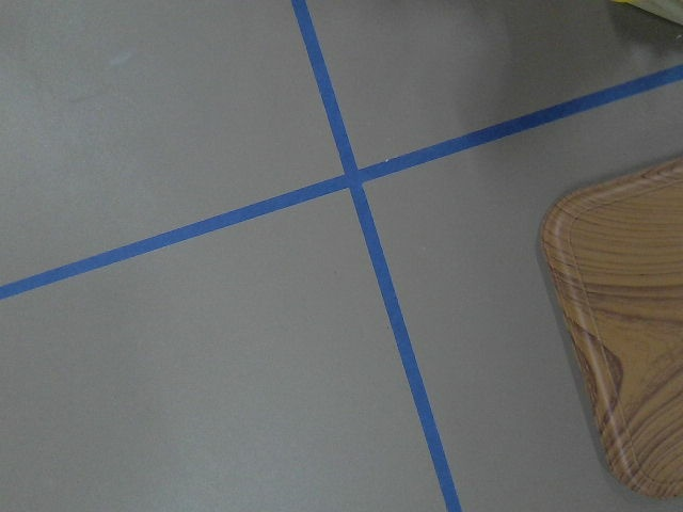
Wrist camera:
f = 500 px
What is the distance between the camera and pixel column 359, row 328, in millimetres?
364
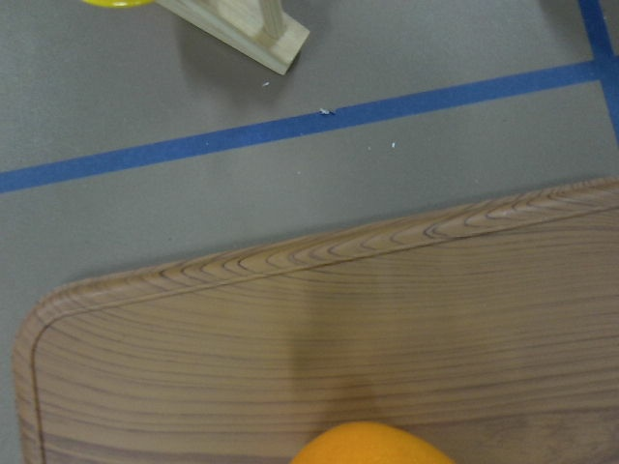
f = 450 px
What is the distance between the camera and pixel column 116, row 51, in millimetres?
218
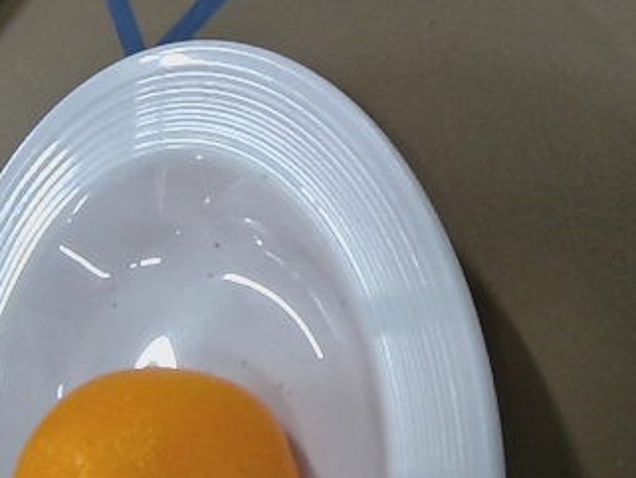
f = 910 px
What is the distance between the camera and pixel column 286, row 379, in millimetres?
245
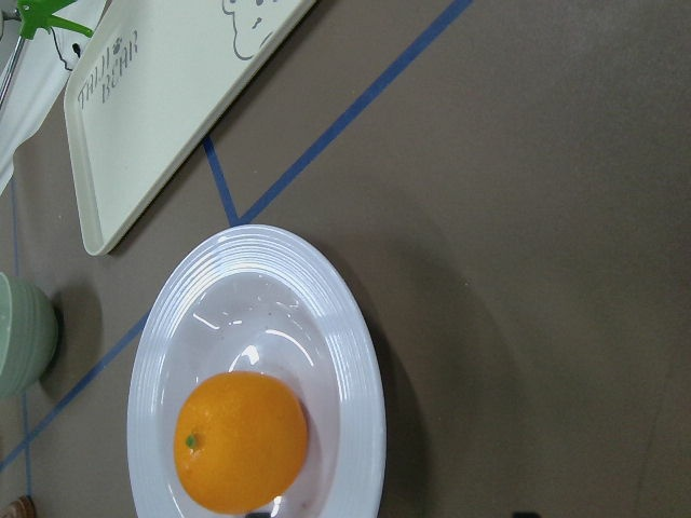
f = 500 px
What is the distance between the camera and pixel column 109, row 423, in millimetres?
436
